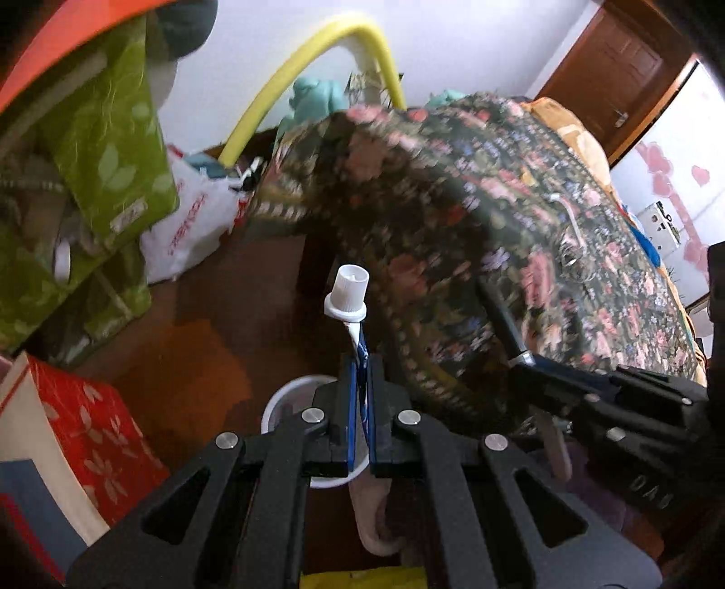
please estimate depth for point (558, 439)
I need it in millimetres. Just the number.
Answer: 102
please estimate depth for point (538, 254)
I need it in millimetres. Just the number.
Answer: 243
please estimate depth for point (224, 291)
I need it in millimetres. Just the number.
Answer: 632
